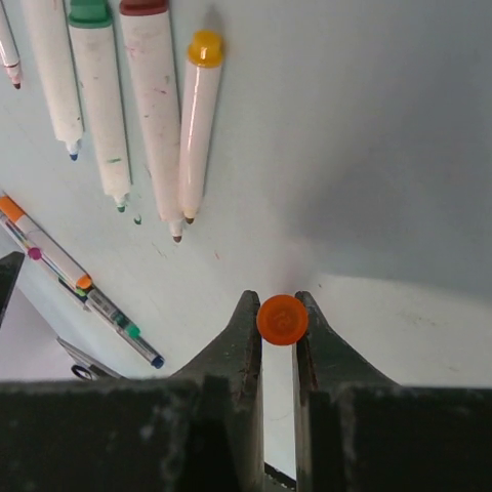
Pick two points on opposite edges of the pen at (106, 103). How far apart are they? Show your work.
True span ≈ 1.4 cm
Endpoints: (84, 107), (121, 102)
Apparent span = √((121 − 84)² + (107 − 102)²) = 37 px
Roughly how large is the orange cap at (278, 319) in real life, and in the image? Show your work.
True span ≈ 1.3 cm
Endpoints: (256, 319), (308, 319)
Apparent span = 308 − 256 = 52 px
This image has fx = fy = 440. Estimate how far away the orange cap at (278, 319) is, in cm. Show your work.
Depth = focal length × true span ÷ apparent span = 440 × 1.3 ÷ 52 = 11.0 cm
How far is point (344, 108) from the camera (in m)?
0.11
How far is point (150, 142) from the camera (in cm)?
15.4
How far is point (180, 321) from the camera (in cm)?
29.7
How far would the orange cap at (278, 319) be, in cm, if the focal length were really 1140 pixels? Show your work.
Depth = focal length × true span ÷ apparent span = 1140 × 1.3 ÷ 52 = 28.5 cm
